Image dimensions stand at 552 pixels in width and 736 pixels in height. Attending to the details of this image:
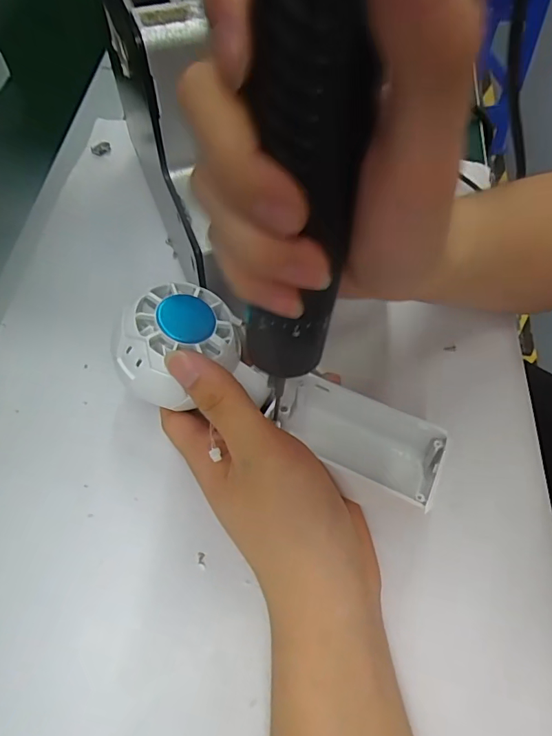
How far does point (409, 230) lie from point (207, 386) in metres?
0.11

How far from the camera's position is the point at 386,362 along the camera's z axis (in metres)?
0.29

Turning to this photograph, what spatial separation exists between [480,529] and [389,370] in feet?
0.34

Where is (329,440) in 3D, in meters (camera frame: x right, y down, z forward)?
(0.027, 0.037, 0.244)

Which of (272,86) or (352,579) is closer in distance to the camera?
(272,86)

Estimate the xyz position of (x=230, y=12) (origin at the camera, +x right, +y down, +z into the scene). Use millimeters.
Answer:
(-11, -90, 120)

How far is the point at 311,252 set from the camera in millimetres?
145

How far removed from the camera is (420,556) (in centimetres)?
24.8

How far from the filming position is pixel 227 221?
0.14m

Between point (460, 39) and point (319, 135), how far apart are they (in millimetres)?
51

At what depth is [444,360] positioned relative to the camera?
29.7 cm

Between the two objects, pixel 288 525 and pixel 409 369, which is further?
pixel 409 369

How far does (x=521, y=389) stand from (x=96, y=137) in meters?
0.37

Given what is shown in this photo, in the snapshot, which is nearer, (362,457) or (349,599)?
(349,599)

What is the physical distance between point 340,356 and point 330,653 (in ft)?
0.54

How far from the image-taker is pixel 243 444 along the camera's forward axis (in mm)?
197

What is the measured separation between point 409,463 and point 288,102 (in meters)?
0.17

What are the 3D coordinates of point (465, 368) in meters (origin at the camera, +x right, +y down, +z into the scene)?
(0.118, 0.000, 0.297)

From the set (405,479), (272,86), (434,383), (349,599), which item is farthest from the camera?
(434,383)

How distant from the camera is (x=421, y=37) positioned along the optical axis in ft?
0.32

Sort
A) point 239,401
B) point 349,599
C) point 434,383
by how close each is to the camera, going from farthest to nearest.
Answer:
point 434,383 → point 239,401 → point 349,599

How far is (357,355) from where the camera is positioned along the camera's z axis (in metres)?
0.29

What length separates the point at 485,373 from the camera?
0.30 m
